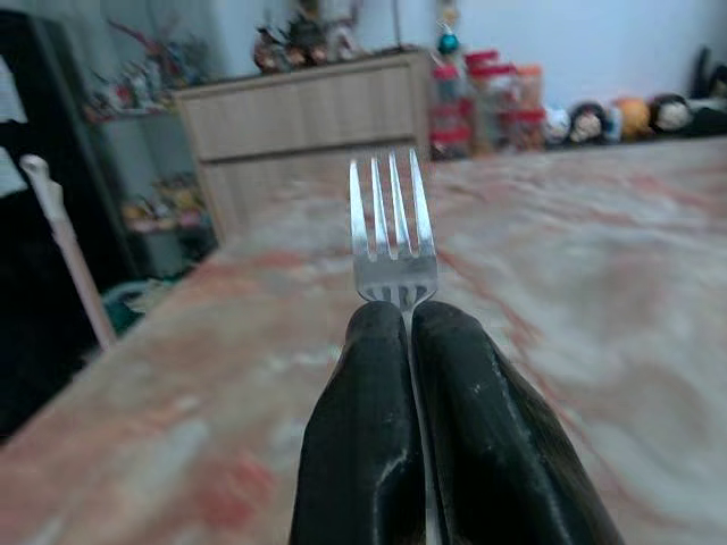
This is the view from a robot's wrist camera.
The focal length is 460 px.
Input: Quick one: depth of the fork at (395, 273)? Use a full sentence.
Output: In this image, the depth of the fork at (395, 273) is roughly 4.8 inches.
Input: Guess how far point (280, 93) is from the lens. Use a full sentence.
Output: Point (280, 93) has a depth from the camera of 43.0 inches.
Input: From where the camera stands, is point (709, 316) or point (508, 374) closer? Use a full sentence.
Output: Of the two, point (709, 316) and point (508, 374), the one nearest the camera is point (508, 374).
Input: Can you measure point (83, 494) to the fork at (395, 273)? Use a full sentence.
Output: The distance from point (83, 494) to the fork at (395, 273) is 8.9 inches.
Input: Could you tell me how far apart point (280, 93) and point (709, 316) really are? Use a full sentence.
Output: A string stretched from point (280, 93) to point (709, 316) would measure 39.4 inches.
